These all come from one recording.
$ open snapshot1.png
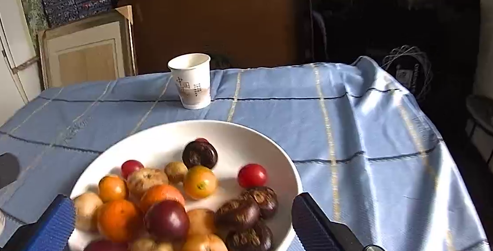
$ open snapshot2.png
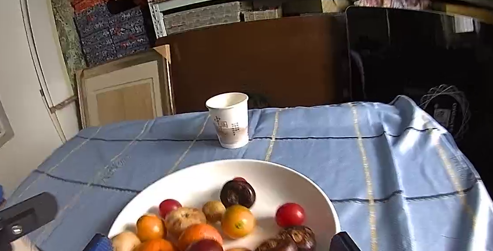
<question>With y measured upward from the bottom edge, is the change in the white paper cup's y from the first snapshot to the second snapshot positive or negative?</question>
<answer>Negative</answer>
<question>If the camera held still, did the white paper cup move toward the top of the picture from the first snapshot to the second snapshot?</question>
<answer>No</answer>
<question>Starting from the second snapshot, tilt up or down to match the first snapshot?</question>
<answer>Down</answer>
